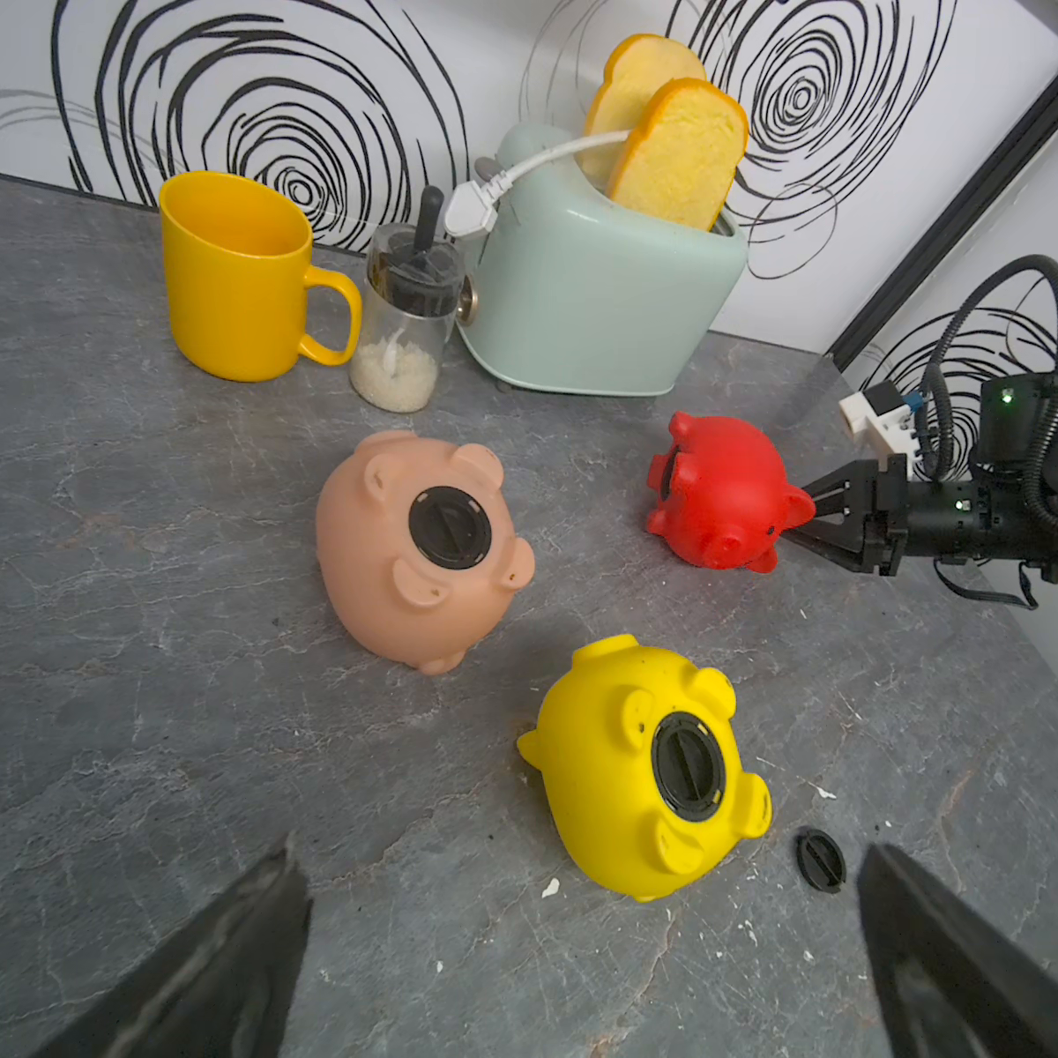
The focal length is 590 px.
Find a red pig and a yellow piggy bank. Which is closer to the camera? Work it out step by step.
Red pig: at (729, 501), depth ≈ 44.1 cm
Yellow piggy bank: at (652, 791), depth ≈ 26.4 cm
Comparison: 26.4 < 44.1
Closer: yellow piggy bank
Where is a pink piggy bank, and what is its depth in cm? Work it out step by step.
Pixel: (423, 556)
Endpoints: (342, 623), (498, 461)
Size in the image = √((498 − 342)² + (623 − 461)²) = 225 px
Actual size ≈ 11.1 cm
Depth = focal length × actual size ÷ size in the image = 590 × 11.1 ÷ 225 = 29.1 cm
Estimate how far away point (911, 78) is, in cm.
63.1
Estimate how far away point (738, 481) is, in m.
0.44
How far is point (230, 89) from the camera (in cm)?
47.4
